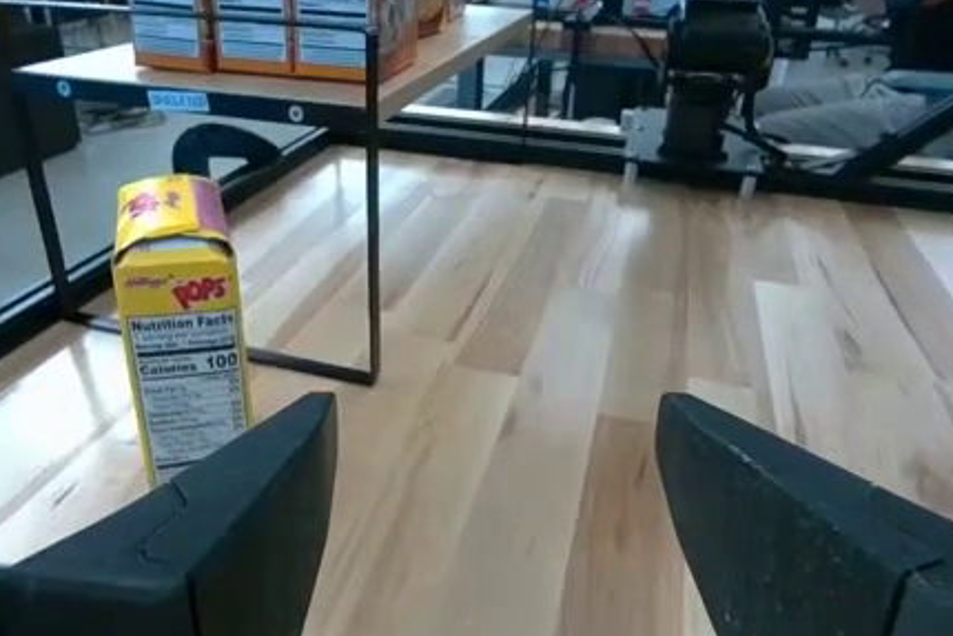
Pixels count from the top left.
1. If you covered the half of the photo that doesn't show the yellow cereal box at (173, 260), which half would stay visible, right or left? Answer in JSON.
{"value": "left"}
2. In normalised coordinates running from -1 at the left edge to +1 at the right edge, is the yellow cereal box at (173, 260)'s horizontal coordinate positive or negative? Answer in JSON.
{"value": "negative"}
